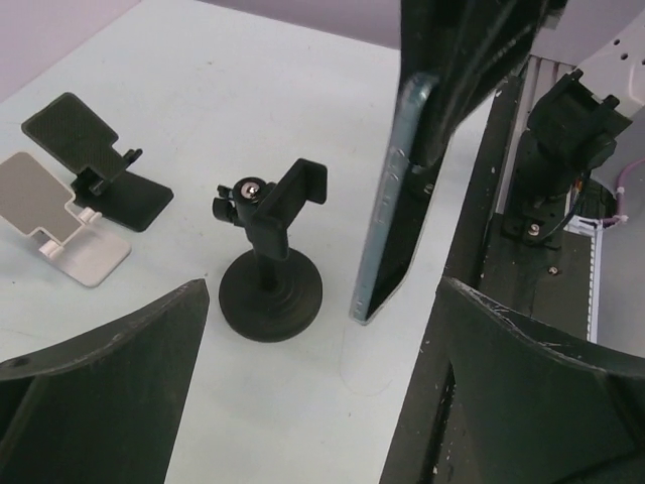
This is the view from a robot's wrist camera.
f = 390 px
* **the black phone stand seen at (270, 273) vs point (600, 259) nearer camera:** The black phone stand seen at (270, 273)
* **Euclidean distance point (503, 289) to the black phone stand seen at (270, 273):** 10 inches
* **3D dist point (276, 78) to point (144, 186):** 11 inches
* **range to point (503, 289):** 17 inches
